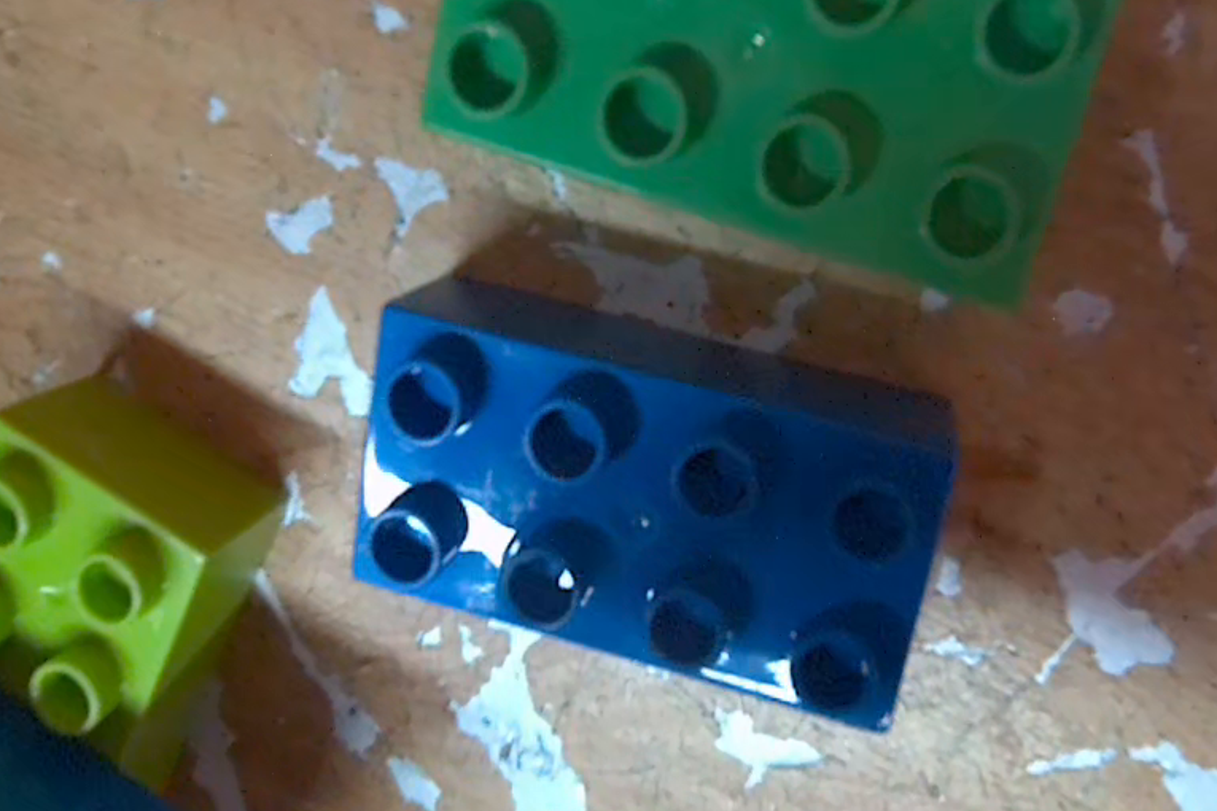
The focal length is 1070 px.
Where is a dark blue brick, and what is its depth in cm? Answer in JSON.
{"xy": [649, 509], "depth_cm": 11.5}
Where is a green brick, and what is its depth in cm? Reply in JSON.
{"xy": [777, 48], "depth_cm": 10.2}
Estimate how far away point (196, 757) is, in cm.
15.8
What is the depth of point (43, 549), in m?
0.135
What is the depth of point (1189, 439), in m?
0.123
